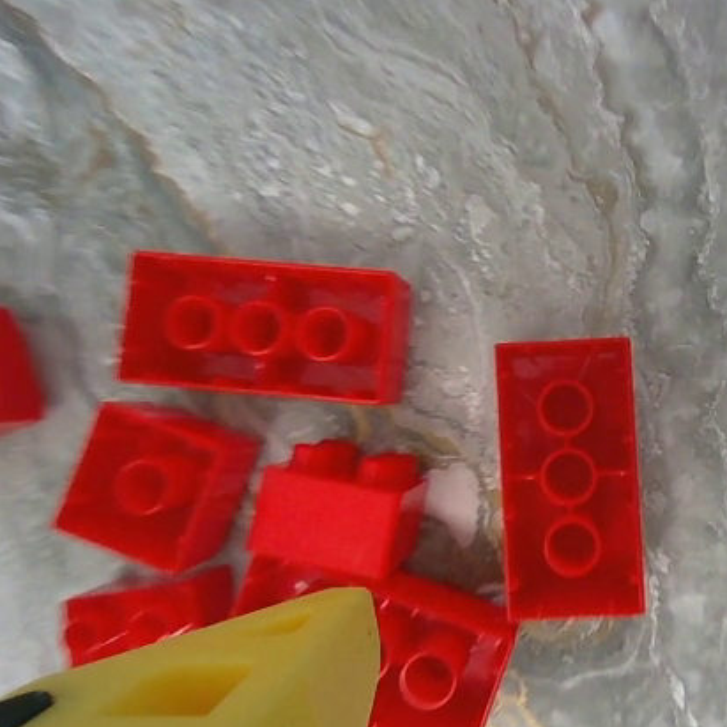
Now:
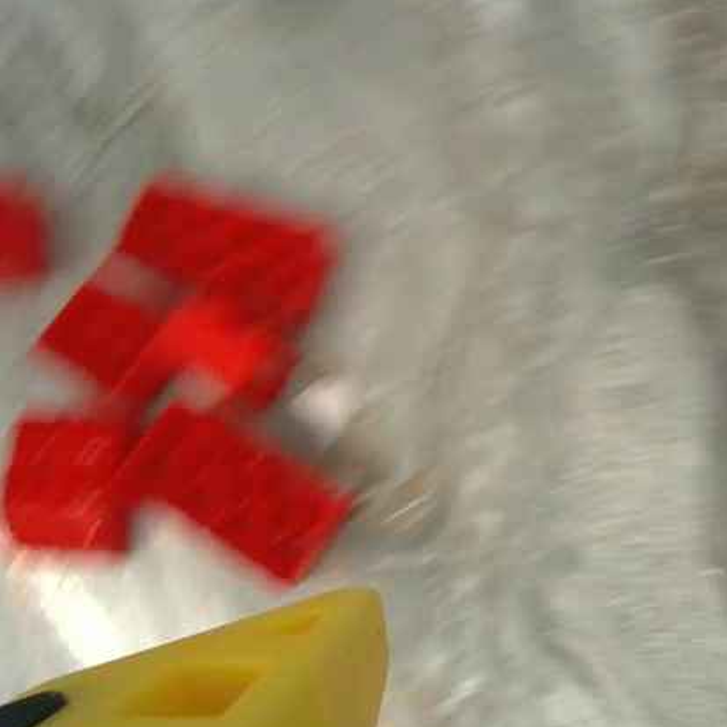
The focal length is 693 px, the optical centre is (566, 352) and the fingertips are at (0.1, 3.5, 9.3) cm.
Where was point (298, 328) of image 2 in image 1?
[386, 415]
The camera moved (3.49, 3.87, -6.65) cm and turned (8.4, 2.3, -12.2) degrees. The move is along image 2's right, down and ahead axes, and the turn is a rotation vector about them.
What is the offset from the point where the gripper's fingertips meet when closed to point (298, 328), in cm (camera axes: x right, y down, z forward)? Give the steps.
Same point in image 1: (386, 415)
Lens distortion: small
Corrected for the turn = (386, 415) rotated by (-8.4, -2.3, 12.2) degrees = (332, 476)
Shift in y = 476 − 328 = 148 px
Pixels from centre = 476 − 352 = 124 px
Depth = (focal length × move down − pixels from centre × move ahead) / shift = (693 × 3.87 − 124 × (-6.65)) / 148 = (2681.91 − (-824.6)) / 148 = 3506.51 / 148 = 23.7 cm
Right of the camera = (x − centre x) × depth / focal length = (298 − 566) × 23.7 / 693 = -9.2 cm
Down from the camera = (y − centre y) × depth / focal length = (328 − 352) × 23.7 / 693 = -0.8 cm
Offset = (right, down, depth) − fingertips = (-9.2, -0.8, 23.7) − (0.1, 3.5, 9.3) = (-9.3, -4.3, 14.4) cm
If I closed now, would that point be between the fingertips? no
